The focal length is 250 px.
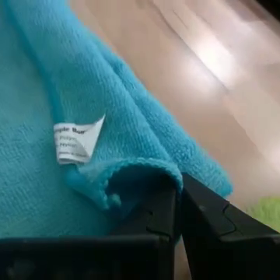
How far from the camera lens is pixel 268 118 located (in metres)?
0.153

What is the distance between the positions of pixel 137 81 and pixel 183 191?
73 mm

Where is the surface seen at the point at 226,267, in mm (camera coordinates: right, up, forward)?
(19, -28, 54)

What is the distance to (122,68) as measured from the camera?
0.142 m

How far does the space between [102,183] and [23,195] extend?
0.100 ft

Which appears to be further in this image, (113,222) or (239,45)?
(239,45)

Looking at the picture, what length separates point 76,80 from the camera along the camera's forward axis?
0.410 ft

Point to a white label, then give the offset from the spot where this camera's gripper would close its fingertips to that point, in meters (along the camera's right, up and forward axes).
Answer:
(75, 140), offset (-0.046, 0.018, 0.004)

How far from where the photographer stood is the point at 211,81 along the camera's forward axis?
162mm

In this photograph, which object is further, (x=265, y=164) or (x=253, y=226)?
(x=265, y=164)

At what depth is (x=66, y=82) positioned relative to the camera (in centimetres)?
12.6

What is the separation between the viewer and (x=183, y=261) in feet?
0.319

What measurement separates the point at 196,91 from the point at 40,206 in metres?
0.106

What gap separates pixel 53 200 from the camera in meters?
0.101

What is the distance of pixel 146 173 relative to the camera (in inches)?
3.82

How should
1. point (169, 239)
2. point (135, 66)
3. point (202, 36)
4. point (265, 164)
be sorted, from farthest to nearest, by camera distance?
point (202, 36) → point (135, 66) → point (265, 164) → point (169, 239)

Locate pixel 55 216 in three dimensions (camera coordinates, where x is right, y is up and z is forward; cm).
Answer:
(-3.2, -2.9, 9.8)

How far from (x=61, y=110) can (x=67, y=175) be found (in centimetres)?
3.3
